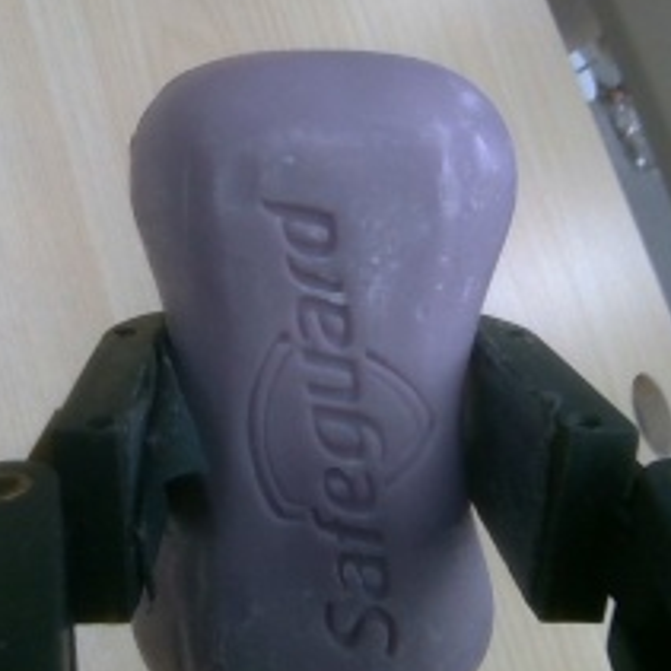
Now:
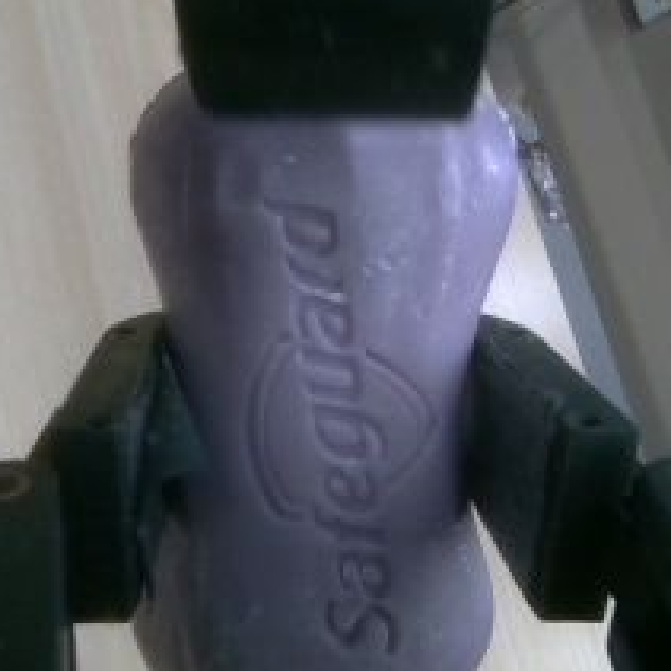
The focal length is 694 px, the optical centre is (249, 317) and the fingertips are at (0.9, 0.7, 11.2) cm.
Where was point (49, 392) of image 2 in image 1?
[41, 366]
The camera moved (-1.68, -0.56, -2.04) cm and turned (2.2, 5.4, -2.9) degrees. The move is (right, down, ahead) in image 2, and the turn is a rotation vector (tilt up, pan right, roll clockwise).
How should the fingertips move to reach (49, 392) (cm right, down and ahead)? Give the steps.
In image 1: (41, 366)
Lens distortion: small
With the camera's turn undone = (41, 366) rotated by (-2.2, -5.4, 2.9) degrees = (-36, 382)
Parallax in x = -36 - 49 = -85 px
Pixels from centre = -36 - 249 = -285 px
Depth = (focal length * move right - pixels from centre * move ahead) / parallax = (694 * (-1.68) - (-285) * (-2.04)) / (-85) = (-1165.92 - 581.4) / (-85) = -1747.32 / (-85) = 20.6 cm
Right of the camera = (x - centre x) * depth / focal length = (49 - 249) * 20.6 / 694 = -5.9 cm
Down from the camera = (y - centre y) * depth / focal length = (392 - 317) * 20.6 / 694 = 2.2 cm
Offset = (right, down, depth) - fingertips = (-5.9, 2.2, 20.6) - (0.9, 0.7, 11.2) = (-6.8, 1.5, 9.4) cm
Is that point where the fingertips would close? no
